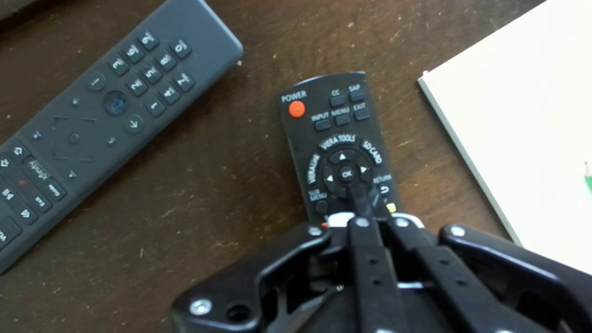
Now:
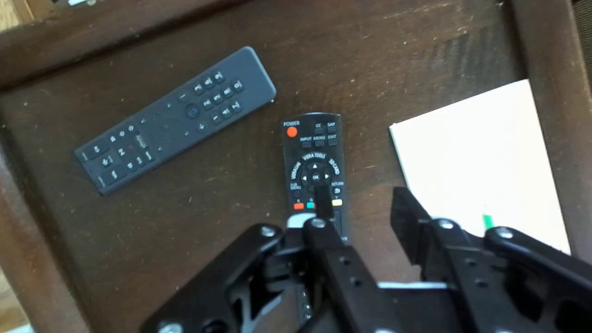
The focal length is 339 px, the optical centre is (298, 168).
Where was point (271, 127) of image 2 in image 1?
[247, 114]
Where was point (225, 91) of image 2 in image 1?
[163, 61]
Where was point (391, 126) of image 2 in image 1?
[421, 78]
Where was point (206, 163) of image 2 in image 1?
[157, 189]
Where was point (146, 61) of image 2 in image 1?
[38, 52]
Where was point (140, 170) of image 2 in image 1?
[45, 217]
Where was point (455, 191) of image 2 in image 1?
[534, 153]
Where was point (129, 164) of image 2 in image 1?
[25, 212]
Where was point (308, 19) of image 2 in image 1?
out of view
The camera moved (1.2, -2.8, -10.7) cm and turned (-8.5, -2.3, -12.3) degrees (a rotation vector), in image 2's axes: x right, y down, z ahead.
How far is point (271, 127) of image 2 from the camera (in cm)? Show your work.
In image 1: (247, 114)
Lens distortion: small
Without the rotation = (247, 114) rotated by (8.5, 2.3, 12.3) degrees = (278, 53)
Shift in y = 53 − 127 = -74 px
Pixels from centre = 53 − 168 = -115 px
Depth = (focal length × move down − pixels from centre × move ahead) ÷ shift = (339 × (-2.8) − (-115) × (-10.7)) ÷ (-74) = (-949.2 − 1230.5) ÷ (-74) = -2179.7 ÷ (-74) = 29.5 cm
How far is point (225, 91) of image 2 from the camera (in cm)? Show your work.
In image 1: (163, 61)
Lens distortion: small
Without the rotation = (163, 61) rotated by (8.5, 2.3, 12.3) degrees = (203, -22)
Shift in y = -22 − 91 = -113 px
Pixels from centre = -22 − 168 = -190 px
Depth = (focal length × move down − pixels from centre × move ahead) ÷ shift = (339 × (-2.8) − (-190) × (-10.7)) ÷ (-113) = (-949.2 − 2033) ÷ (-113) = -2982.2 ÷ (-113) = 26.4 cm
